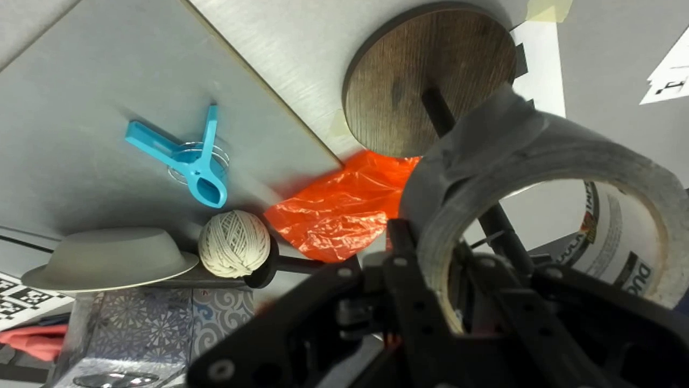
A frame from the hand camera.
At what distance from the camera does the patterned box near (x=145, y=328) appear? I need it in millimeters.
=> Somewhere near 468mm.
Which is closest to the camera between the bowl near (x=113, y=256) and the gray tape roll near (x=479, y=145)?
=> The gray tape roll, I think.
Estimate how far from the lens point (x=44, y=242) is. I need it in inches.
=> That's 18.2in.
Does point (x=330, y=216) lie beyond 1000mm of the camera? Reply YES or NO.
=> NO
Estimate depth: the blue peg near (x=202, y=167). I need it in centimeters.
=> That's 38.2cm.
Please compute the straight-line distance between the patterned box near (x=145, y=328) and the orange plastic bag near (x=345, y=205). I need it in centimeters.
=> Around 27.9cm, point to point.
